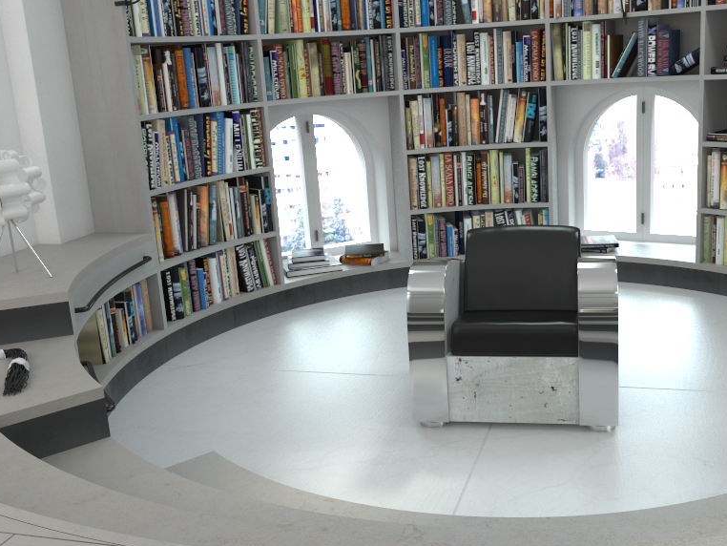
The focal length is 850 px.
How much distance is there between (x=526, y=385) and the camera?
332 centimetres

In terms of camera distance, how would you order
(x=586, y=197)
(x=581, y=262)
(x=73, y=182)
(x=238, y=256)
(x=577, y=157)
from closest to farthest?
(x=581, y=262)
(x=73, y=182)
(x=238, y=256)
(x=577, y=157)
(x=586, y=197)

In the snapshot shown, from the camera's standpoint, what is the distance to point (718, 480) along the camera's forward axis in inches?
113

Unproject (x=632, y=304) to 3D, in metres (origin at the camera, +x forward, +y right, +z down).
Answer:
(4.89, 1.57, 0.18)

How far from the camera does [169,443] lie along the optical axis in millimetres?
3530

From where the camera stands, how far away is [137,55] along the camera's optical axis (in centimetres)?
427

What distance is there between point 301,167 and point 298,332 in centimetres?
945

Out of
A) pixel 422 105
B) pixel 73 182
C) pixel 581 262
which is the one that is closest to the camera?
pixel 581 262

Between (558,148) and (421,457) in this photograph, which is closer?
(421,457)

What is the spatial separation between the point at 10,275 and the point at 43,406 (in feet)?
3.85

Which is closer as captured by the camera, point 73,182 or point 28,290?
point 28,290

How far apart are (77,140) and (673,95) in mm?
3595

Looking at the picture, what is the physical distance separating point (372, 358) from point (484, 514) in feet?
5.32

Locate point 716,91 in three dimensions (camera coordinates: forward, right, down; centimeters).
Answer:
(484, 206, -106)

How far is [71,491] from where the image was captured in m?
2.07

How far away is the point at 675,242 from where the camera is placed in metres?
5.55

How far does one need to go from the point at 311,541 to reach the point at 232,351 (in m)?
2.90

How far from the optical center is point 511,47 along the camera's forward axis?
17.5 feet

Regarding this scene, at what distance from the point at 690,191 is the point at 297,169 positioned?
43.9ft

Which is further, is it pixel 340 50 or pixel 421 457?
pixel 340 50

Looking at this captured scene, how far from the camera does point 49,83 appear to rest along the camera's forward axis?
13.6 ft

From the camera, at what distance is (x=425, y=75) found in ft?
17.7

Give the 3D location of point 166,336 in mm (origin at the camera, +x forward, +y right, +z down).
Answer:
(4508, -1035, 333)
